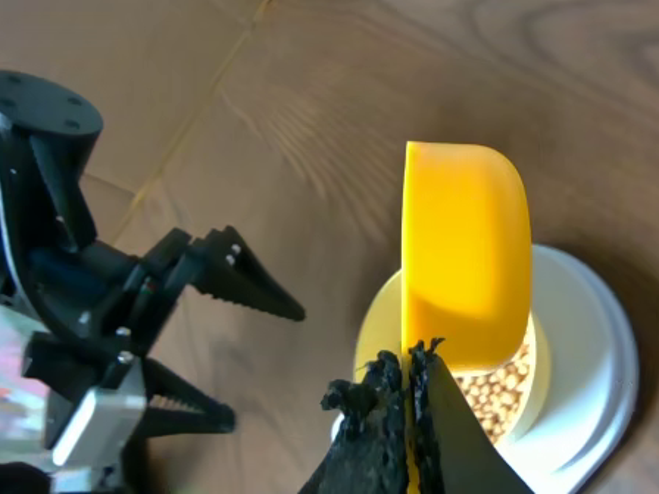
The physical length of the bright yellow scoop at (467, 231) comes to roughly 0.06 metres.
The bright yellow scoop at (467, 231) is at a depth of 0.12 metres.
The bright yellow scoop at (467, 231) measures 0.03 metres across.
